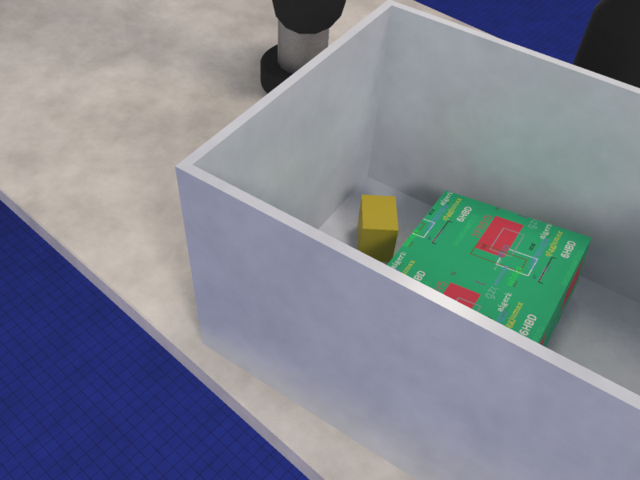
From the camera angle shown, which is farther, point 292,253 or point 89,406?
point 89,406

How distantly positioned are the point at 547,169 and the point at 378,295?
0.306 meters

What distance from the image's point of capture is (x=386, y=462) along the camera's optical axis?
53.3cm

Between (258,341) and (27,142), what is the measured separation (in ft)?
1.454

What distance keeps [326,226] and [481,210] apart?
0.169 m

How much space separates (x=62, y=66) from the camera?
2.930 feet

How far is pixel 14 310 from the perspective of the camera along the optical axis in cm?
138.5

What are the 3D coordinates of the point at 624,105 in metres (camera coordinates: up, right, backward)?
(0.113, 0.256, -0.540)

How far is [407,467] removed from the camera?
52.0 cm

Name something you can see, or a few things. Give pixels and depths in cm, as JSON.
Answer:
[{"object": "block", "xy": [378, 226], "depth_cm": 64.3}]

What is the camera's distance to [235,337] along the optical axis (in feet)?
1.810

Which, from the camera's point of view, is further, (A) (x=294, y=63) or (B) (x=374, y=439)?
(A) (x=294, y=63)

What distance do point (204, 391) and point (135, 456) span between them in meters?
0.175

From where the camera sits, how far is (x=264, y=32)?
98.0 centimetres

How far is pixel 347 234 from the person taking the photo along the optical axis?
70.1 centimetres

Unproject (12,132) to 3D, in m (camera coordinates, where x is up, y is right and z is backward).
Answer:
(0.133, -0.380, -0.792)

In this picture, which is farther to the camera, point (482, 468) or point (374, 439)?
point (374, 439)

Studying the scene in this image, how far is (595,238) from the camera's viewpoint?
638 millimetres
